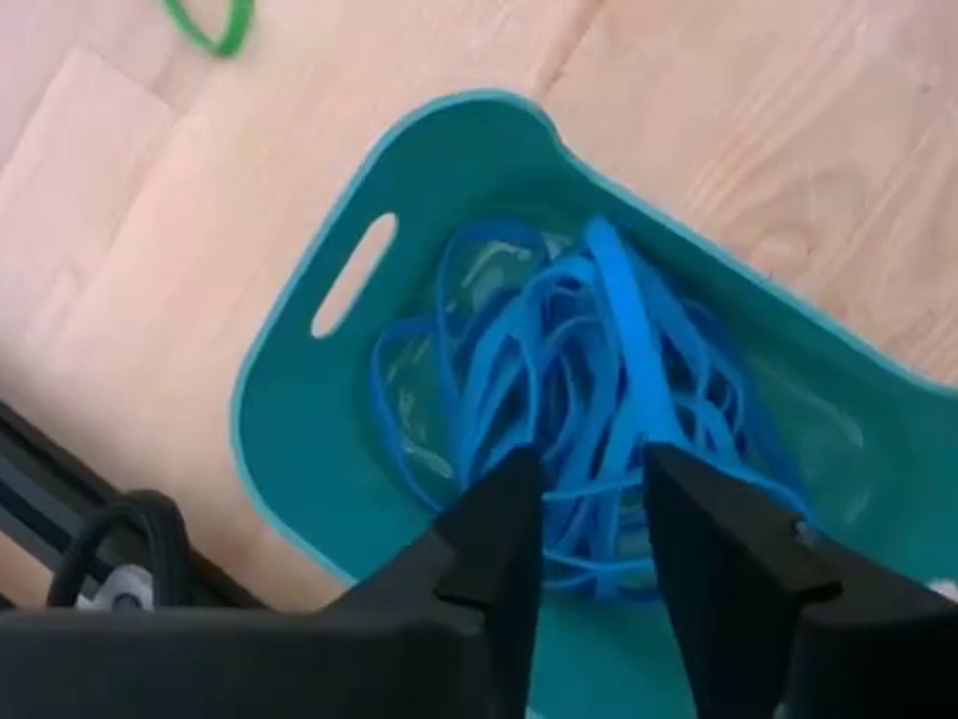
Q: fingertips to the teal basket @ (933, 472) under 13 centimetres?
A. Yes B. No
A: A.
